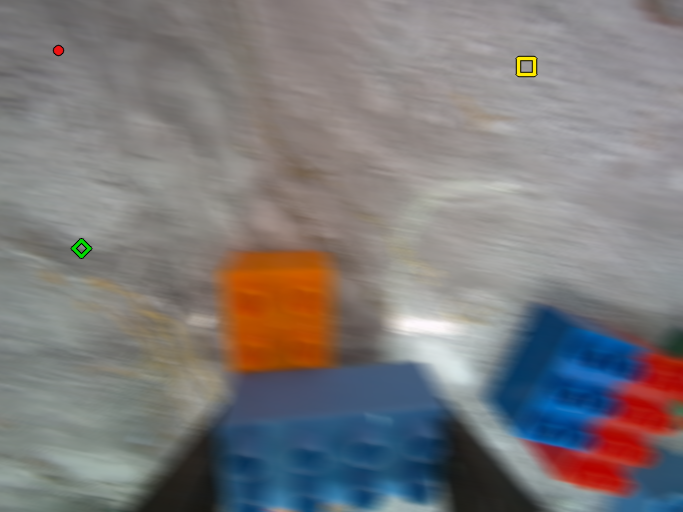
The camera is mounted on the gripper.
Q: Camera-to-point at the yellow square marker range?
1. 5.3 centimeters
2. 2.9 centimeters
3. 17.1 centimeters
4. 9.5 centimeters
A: 4. 9.5 centimeters
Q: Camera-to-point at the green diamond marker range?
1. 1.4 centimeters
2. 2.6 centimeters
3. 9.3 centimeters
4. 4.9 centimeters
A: 3. 9.3 centimeters
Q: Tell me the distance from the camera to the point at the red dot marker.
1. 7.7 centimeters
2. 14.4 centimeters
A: 1. 7.7 centimeters
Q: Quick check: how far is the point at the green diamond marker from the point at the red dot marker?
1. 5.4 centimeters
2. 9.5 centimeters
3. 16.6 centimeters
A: 1. 5.4 centimeters
